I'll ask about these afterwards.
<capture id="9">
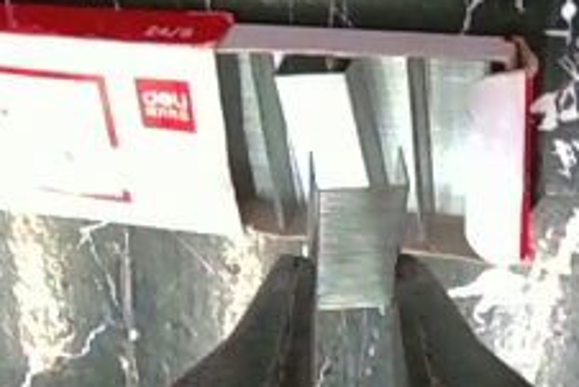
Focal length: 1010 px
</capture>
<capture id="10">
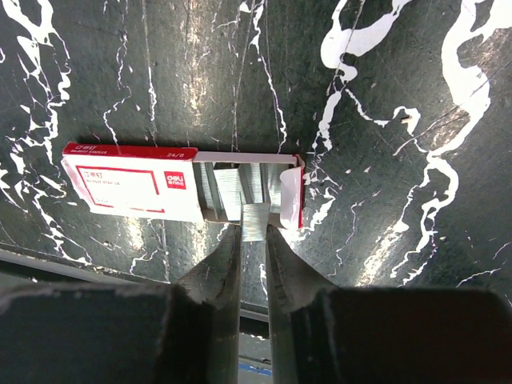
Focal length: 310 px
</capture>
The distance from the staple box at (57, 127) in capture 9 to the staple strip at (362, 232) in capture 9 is 6.2 cm.
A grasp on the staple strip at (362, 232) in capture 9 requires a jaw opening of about 1.2 cm.
